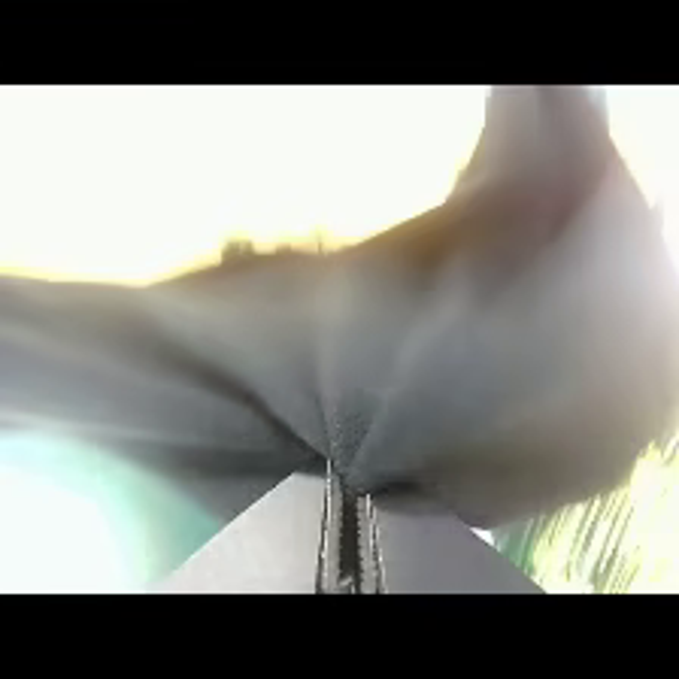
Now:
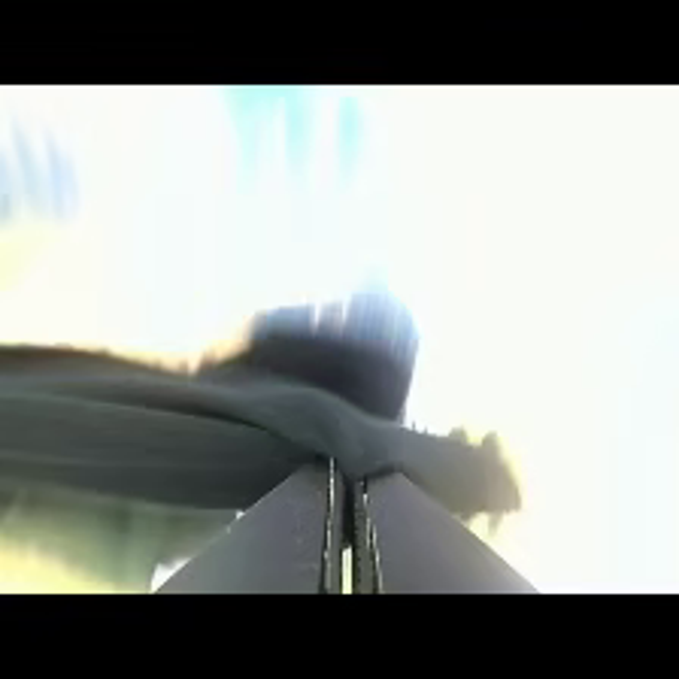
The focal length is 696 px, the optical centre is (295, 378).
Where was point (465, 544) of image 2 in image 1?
on the gripper
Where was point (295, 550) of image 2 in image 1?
on the gripper
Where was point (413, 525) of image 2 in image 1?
on the gripper
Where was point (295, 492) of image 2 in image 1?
on the gripper
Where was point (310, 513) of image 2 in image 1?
on the gripper
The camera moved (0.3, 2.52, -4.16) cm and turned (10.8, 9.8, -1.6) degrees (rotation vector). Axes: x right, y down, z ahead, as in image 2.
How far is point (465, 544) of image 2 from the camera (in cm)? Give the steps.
Match in image 1: it moves with the camera, so can't triangulate
Depth by eye: about 11.1 cm
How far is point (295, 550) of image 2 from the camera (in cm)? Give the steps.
Match in image 1: it moves with the camera, so can't triangulate
Depth by eye: about 10.8 cm
